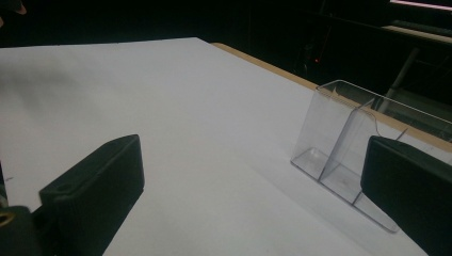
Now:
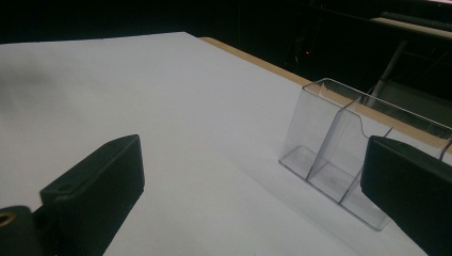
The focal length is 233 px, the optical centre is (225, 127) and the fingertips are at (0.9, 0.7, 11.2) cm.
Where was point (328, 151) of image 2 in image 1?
[340, 153]
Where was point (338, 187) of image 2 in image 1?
[351, 188]
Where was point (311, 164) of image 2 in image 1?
[323, 166]
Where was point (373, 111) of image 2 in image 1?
[385, 116]
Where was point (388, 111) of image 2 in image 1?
[402, 114]
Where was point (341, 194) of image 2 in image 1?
[354, 196]
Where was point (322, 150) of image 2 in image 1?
[334, 152]
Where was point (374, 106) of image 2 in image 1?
[387, 109]
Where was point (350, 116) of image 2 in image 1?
[363, 118]
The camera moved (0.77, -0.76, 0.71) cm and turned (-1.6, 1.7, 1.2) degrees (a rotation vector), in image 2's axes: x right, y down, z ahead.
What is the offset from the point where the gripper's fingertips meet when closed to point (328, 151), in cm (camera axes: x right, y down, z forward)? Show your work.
Same point in image 1: (340, 153)
Lens distortion: small
With the camera's turn undone = (340, 153) rotated by (1.6, -1.7, -1.2) degrees = (332, 144)
Shift in y = 144 − 151 = -7 px, too small to triangulate
Depth ≈ 23.4 cm
Right of the camera = (x − centre x) × depth / focal length = (328 − 225) × 23.4 / 233 = 10.3 cm
Down from the camera = (y − centre y) × depth / focal length = (151 − 127) × 23.4 / 233 = 2.4 cm
From the fingertips = (right, down, depth) − fingertips = (10.3, 2.4, 23.4) − (0.9, 0.7, 11.2) = (9.4, 1.7, 12.2) cm
If I closed now, would that point be between the fingertips? no
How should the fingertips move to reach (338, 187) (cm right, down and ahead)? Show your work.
Same point in image 1: (351, 188)
Lens distortion: small
With the camera's turn undone = (351, 188) rotated by (1.6, -1.7, -1.2) degrees = (343, 178)
Shift in y = 178 − 187 = -9 px, too small to triangulate
Depth ≈ 24.1 cm
Right of the camera = (x − centre x) × depth / focal length = (338 − 225) × 24.1 / 233 = 11.7 cm
Down from the camera = (y − centre y) × depth / focal length = (187 − 127) × 24.1 / 233 = 6.2 cm
From the fingertips = (right, down, depth) − fingertips = (11.7, 6.2, 24.1) − (0.9, 0.7, 11.2) = (10.8, 5.5, 12.9) cm
If I closed now, would that point be between the fingertips? no
